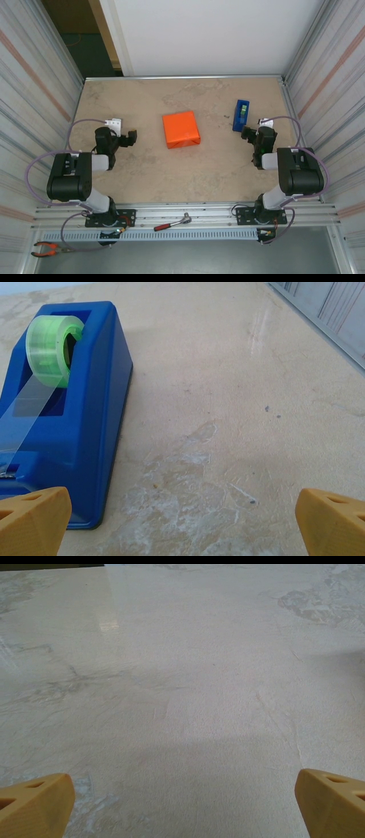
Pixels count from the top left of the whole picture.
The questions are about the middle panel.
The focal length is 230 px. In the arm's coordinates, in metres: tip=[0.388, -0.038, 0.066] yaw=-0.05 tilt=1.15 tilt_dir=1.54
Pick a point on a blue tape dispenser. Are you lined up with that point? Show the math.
Blue tape dispenser: at (69, 408)
Where the gripper would land if lowered straight down: (185, 529)
Offset right in the image: about -0.064 m
Offset up in the image: about 0.050 m
Image right, in the arm's axes = (cos(yaw), sin(yaw)) = (cos(-0.05), sin(-0.05)) = (0.999, -0.050)
Image up, in the arm's axes = (-sin(yaw), cos(yaw)) = (0.050, 0.999)
Move = offset right * image right + offset up * image up = -0.064 * (0.999, -0.050) + 0.050 * (0.050, 0.999) = (-0.061, 0.053) m
New position = tip + move = (0.388, -0.038) + (-0.061, 0.053) = (0.327, 0.015) m
Length of the move = sqrt((-0.061)^2 + 0.053^2) = 0.081 m
Lined up (within 0.02 m)? 0.081 >= 0.02, so no
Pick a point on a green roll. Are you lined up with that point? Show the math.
Green roll: at (53, 350)
Where the gripper would land if lowered straight down: (185, 529)
Offset right in the image: about -0.073 m
Offset up in the image: about 0.075 m
Image right, in the arm's axes = (cos(yaw), sin(yaw)) = (cos(-0.05), sin(-0.05)) = (0.999, -0.050)
Image up, in the arm's axes = (-sin(yaw), cos(yaw)) = (0.050, 0.999)
Move = offset right * image right + offset up * image up = -0.073 * (0.999, -0.050) + 0.075 * (0.050, 0.999) = (-0.069, 0.079) m
New position = tip + move = (0.388, -0.038) + (-0.069, 0.079) = (0.319, 0.041) m
Length of the move = sqrt((-0.069)^2 + 0.079^2) = 0.105 m
Lined up (within 0.02 m)? 0.105 >= 0.02, so no
